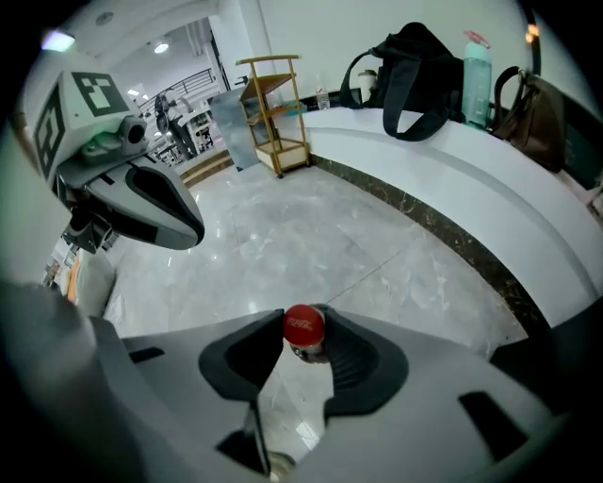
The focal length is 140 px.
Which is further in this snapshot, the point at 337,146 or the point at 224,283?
the point at 337,146

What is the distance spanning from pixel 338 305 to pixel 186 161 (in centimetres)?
323.8

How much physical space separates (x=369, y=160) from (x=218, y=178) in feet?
5.335

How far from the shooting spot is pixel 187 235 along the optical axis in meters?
0.101

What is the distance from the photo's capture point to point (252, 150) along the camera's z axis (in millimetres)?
1319

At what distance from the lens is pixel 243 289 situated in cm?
46.2

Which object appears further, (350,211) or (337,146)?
(337,146)

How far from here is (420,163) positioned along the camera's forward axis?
0.374 metres

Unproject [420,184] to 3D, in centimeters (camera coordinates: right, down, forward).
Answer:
(42.2, -20.2, 41.2)

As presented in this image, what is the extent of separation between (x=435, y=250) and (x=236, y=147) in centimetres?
175.6

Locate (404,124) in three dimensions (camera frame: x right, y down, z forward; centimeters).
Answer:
(32.0, -37.1, 32.0)

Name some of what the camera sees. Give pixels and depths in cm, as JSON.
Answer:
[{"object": "red-capped soda bottle", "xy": [304, 324], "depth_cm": 9.5}]

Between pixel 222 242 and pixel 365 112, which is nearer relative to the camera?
pixel 365 112

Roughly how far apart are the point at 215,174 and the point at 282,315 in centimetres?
214.0

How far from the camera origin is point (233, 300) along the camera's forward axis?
438mm

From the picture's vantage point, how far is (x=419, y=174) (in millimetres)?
396

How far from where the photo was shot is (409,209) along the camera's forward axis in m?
0.510

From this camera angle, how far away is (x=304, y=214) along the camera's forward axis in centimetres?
66.8
